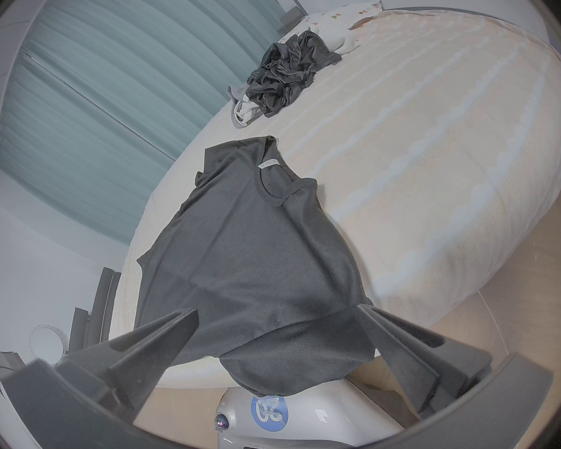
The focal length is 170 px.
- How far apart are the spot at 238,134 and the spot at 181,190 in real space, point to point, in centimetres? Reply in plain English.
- A string stretched from the spot at 238,134 to the spot at 181,190 would measure 31.2 centimetres.
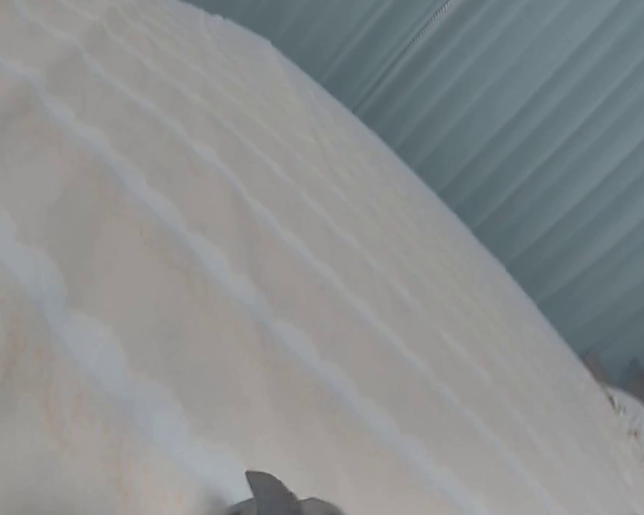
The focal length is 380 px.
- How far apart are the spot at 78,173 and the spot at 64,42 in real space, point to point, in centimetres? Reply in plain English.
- A string stretched from the spot at 78,173 to the spot at 64,42 would measure 17.0 centimetres.
